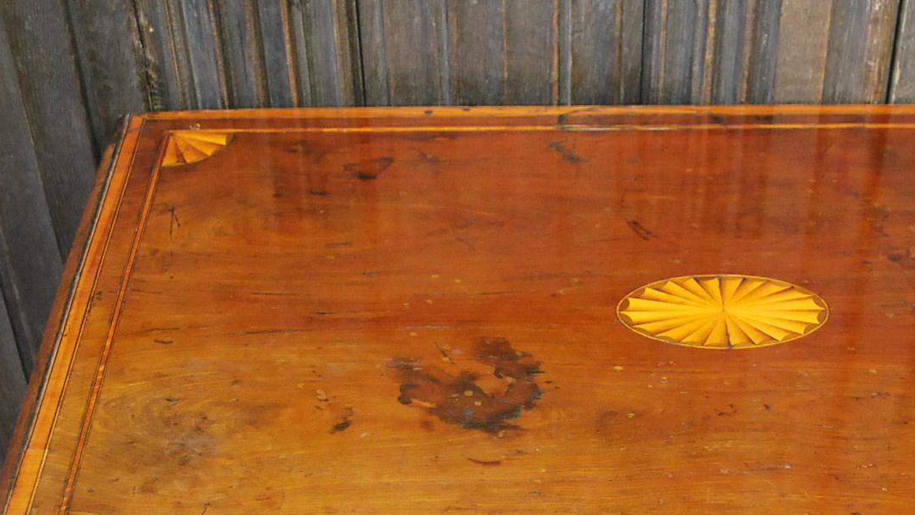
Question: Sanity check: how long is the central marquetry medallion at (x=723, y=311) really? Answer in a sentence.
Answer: A ruler laid along the central marquetry medallion at (x=723, y=311) would read about 0.15 m.

